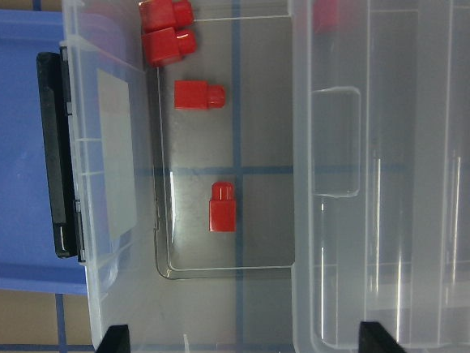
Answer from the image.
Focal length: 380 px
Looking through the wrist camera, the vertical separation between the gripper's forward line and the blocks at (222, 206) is 0.6 inches up.
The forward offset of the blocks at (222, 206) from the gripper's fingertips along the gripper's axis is 10.9 inches.
